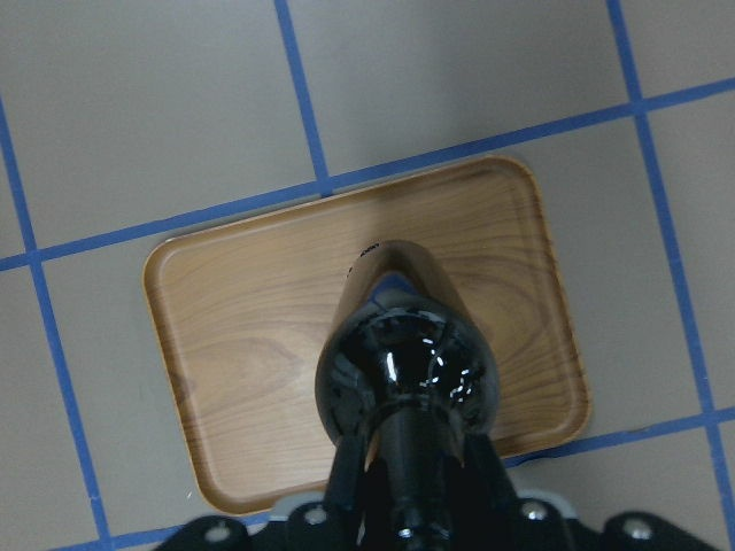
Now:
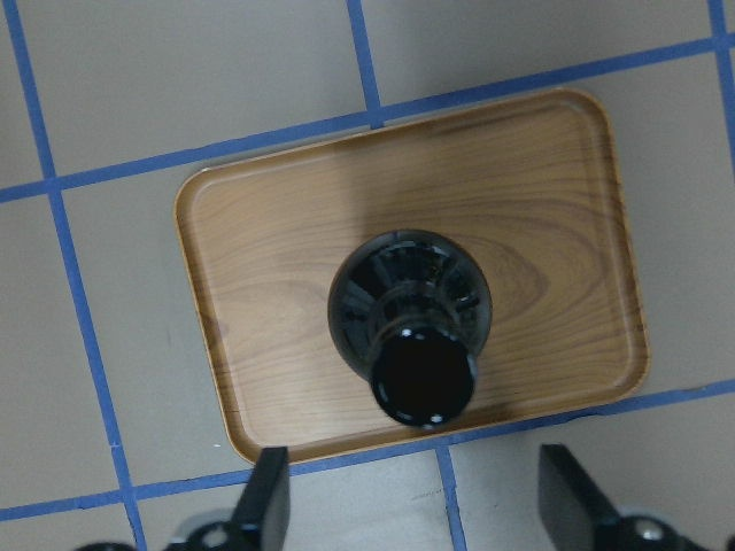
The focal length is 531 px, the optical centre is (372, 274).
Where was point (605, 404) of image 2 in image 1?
[552, 446]
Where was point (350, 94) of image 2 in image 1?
[301, 167]
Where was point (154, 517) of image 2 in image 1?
out of view
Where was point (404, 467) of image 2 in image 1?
hidden
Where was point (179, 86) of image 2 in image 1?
[147, 165]
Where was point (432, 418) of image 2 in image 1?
moved
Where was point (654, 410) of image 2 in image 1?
[598, 451]
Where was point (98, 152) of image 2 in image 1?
[74, 226]
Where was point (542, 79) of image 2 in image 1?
[475, 147]
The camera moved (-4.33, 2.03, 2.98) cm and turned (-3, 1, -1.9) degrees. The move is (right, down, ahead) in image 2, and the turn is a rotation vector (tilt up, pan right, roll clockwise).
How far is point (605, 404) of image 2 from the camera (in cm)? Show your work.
Same point in image 1: (552, 446)
Lens distortion: small
With the camera's turn undone = (552, 446) rotated by (3, -1, 1.9) degrees = (534, 420)
Parallax in x = 534 - 605 = -71 px
Pixels from centre = 534 - 372 = 162 px
Depth = (focal length * move right - pixels from centre * move ahead) / parallax = (531 * (-4.33) - 162 * 2.98) / (-71) = (-2299.23 - 482.76) / (-71) = -2781.99 / (-71) = 39.2 cm
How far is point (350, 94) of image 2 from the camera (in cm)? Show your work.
Same point in image 1: (301, 167)
Lens distortion: small
With the camera's turn undone = (301, 167) rotated by (3, -1, 1.9) degrees = (295, 135)
Parallax in x = 295 - 350 = -55 px
Pixels from centre = 295 - 372 = -77 px
Depth = (focal length * move right - pixels from centre * move ahead) / parallax = (531 * (-4.33) - (-77) * 2.98) / (-55) = (-2299.23 - (-229.46)) / (-55) = -2069.77 / (-55) = 37.6 cm
